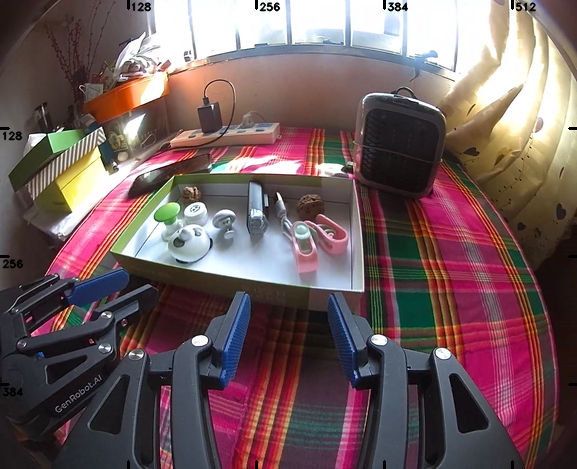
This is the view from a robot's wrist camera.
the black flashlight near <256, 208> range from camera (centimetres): 22.1
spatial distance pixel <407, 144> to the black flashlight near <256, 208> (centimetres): 19.2
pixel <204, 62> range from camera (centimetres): 43.6
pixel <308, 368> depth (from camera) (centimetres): 14.0
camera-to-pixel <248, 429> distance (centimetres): 10.8
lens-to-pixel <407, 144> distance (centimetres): 21.9
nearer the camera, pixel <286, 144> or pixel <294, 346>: pixel <294, 346>
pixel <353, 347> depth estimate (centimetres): 7.2
